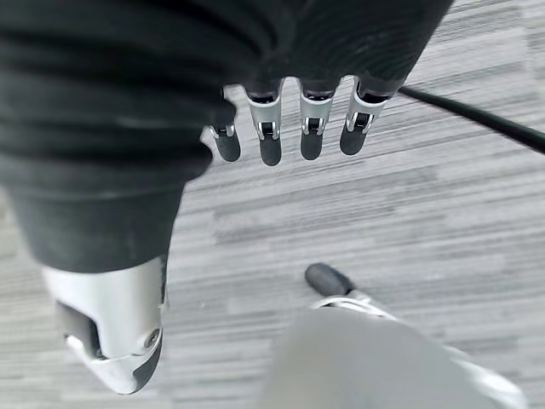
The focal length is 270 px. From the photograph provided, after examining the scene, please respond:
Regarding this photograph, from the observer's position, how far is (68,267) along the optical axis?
6.1cm

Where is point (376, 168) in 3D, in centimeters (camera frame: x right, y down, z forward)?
(24.9, -10.4, 56.7)

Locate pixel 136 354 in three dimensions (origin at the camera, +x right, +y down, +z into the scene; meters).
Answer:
(-0.043, 0.048, 0.095)

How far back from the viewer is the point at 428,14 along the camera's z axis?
62mm

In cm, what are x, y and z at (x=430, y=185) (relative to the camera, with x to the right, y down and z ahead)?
(34.5, -6.5, 54.0)

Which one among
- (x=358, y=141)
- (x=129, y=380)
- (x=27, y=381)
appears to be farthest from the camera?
(x=27, y=381)

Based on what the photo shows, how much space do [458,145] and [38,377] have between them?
1274 millimetres

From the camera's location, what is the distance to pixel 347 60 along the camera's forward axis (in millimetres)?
73

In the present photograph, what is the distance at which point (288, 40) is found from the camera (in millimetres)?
58

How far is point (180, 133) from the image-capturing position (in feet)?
0.196

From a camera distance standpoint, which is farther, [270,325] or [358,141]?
[270,325]

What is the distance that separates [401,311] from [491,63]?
0.530 m

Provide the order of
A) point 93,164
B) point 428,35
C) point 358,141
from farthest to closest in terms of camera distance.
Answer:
point 358,141
point 428,35
point 93,164

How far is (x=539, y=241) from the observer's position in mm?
489

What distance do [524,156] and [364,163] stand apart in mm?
290

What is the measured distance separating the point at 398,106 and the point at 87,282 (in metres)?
0.658

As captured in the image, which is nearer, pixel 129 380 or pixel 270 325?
pixel 129 380

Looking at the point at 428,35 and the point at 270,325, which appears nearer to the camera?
the point at 428,35

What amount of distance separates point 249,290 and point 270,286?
0.166 ft

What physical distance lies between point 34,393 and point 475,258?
48.74 inches

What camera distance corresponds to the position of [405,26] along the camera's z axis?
63mm

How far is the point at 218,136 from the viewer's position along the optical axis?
0.161 metres

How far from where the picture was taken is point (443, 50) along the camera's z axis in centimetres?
55.8
